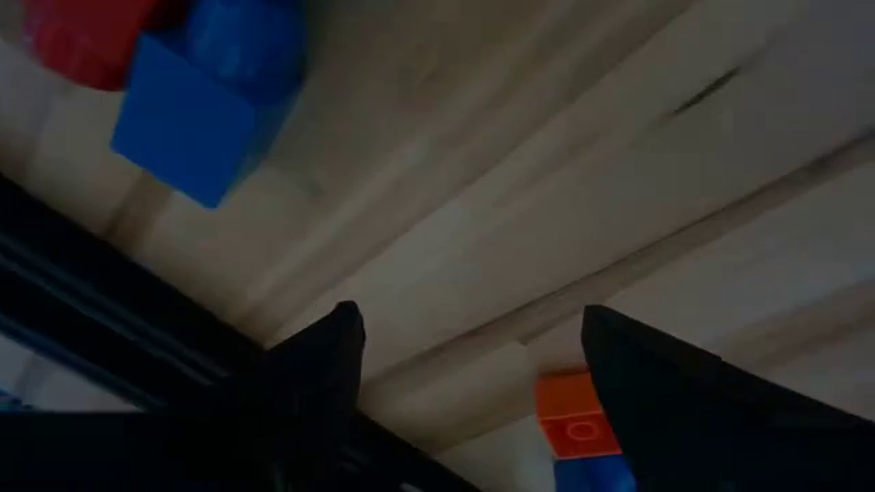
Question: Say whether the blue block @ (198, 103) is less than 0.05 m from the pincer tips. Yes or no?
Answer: no

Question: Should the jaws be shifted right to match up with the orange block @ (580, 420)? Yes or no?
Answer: yes

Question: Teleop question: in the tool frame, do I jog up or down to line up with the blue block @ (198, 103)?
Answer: up

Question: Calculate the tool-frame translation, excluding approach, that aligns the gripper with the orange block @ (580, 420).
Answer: 0.046 m right, then 0.071 m down

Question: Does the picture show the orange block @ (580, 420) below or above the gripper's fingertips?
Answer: below

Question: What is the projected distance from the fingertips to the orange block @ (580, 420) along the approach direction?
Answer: 0.048 m

